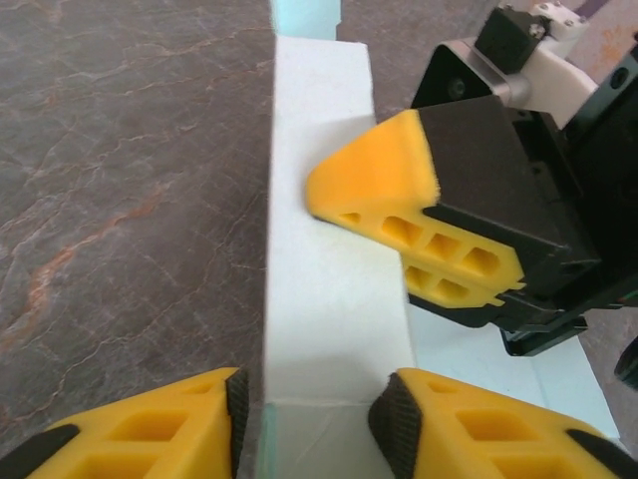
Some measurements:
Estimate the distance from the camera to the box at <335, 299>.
roughly 4.1 in
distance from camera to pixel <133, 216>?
roughly 7.9 in
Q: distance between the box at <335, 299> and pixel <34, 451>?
roughly 2.7 in
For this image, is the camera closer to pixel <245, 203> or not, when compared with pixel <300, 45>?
no
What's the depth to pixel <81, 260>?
roughly 7.1 in
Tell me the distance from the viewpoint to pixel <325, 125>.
roughly 5.4 in
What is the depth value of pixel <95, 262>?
roughly 7.2 in
